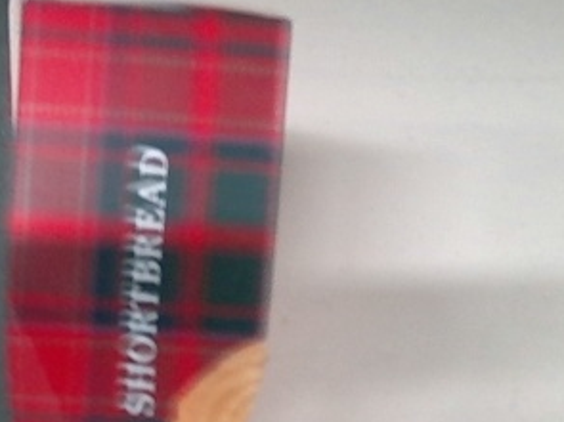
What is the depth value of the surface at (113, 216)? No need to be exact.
10 centimetres
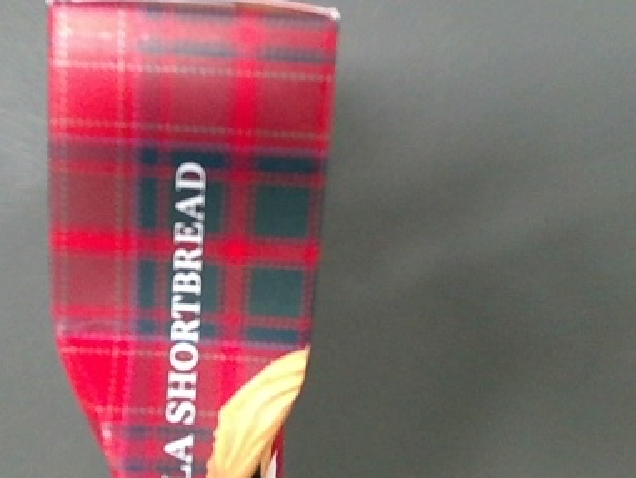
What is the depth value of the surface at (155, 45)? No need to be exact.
8 centimetres
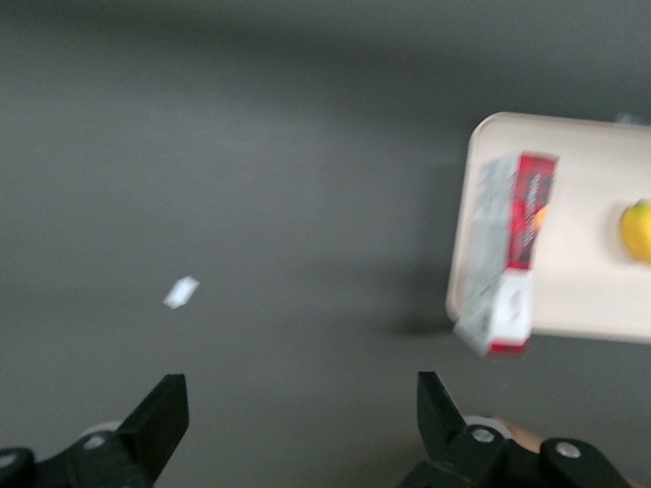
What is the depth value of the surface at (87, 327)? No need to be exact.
51 centimetres
